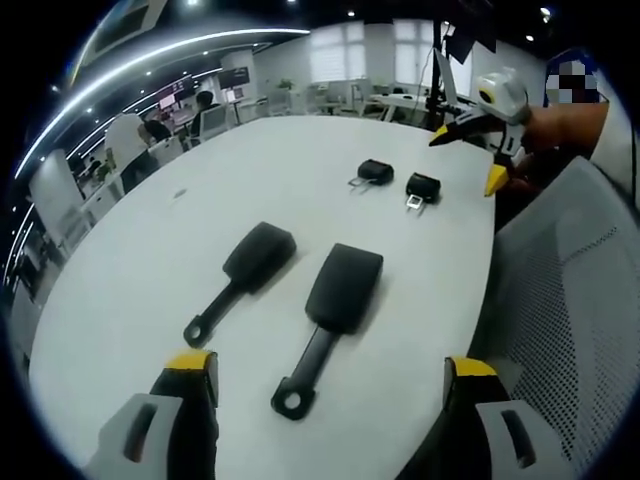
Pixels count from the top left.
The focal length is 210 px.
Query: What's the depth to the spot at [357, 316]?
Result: About 17 centimetres
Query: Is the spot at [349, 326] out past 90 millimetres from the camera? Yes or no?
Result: Yes
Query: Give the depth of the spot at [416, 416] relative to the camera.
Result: About 12 centimetres
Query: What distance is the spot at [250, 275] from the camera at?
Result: About 20 centimetres
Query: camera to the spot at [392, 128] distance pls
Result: About 57 centimetres
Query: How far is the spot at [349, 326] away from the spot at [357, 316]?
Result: About 1 centimetre
